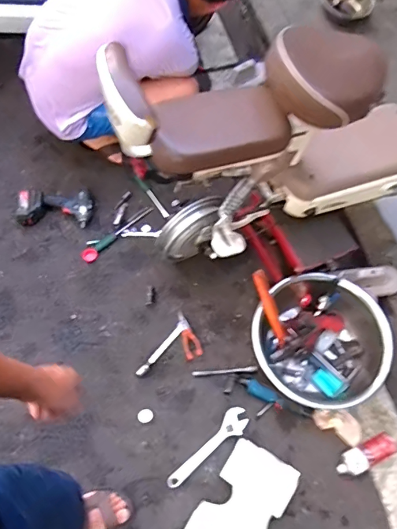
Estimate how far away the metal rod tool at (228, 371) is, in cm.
139.1
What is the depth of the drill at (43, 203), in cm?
152.7
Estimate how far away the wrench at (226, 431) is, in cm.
130.4
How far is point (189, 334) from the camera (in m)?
1.429
